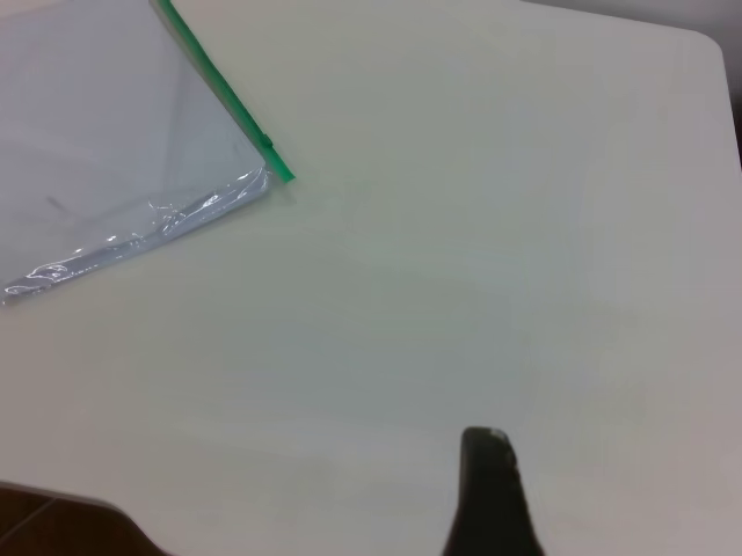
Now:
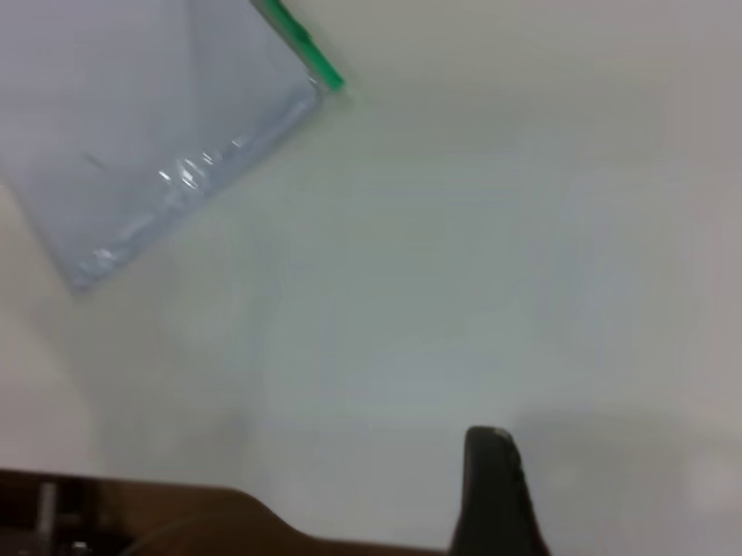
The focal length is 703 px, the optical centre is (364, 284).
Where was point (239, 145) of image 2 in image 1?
[194, 209]
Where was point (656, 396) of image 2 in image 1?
[525, 461]
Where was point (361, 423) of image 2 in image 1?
[256, 453]
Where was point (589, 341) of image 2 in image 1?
[471, 407]
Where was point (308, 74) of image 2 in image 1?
[266, 170]
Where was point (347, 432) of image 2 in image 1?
[240, 460]
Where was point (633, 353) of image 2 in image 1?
[508, 422]
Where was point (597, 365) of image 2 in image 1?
[477, 428]
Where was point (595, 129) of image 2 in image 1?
[489, 247]
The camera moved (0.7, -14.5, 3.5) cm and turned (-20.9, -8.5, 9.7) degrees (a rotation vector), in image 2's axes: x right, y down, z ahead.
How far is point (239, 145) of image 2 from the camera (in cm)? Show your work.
Match in image 1: (194, 209)
Lens distortion: small
Corrected for the turn = (194, 209) rotated by (20.9, 8.5, -9.7) degrees = (256, -42)
Parallax in y = -42 - 145 = -187 px
Pixels from centre = -42 - 284 = -326 px
Depth = (focal length * move down - pixels from centre * move ahead) / parallax = (703 * (-14.5) - (-326) * 3.5) / (-187) = (-10193.5 - (-1141)) / (-187) = -9052.5 / (-187) = 48.4 cm
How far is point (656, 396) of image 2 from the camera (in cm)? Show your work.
Match in image 1: (525, 461)
Lens distortion: small
Corrected for the turn = (525, 461) rotated by (20.9, 8.5, -9.7) degrees = (643, 164)
Parallax in y = 164 - 396 = -232 px
Pixels from centre = 164 - 284 = -120 px
Depth = (focal length * move down - pixels from centre * move ahead) / parallax = (703 * (-14.5) - (-120) * 3.5) / (-232) = (-10193.5 - (-420)) / (-232) = -9773.5 / (-232) = 42.1 cm
